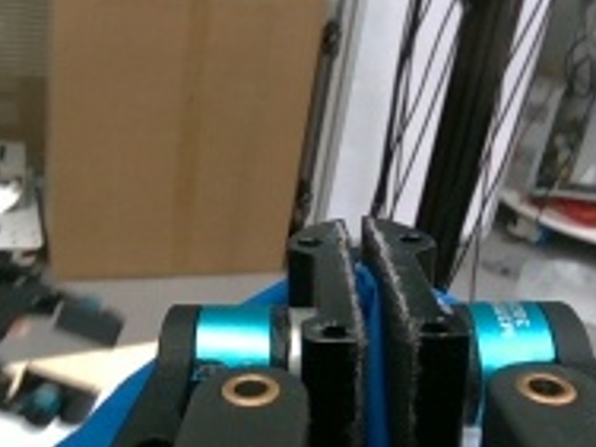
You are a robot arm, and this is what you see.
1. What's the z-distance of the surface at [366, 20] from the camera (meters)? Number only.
1.919
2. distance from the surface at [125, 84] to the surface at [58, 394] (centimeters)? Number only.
162.3
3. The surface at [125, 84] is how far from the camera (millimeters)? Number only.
1864
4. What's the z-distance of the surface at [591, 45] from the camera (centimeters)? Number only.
283.0
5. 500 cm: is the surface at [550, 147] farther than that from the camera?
no
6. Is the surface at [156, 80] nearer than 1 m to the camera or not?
no
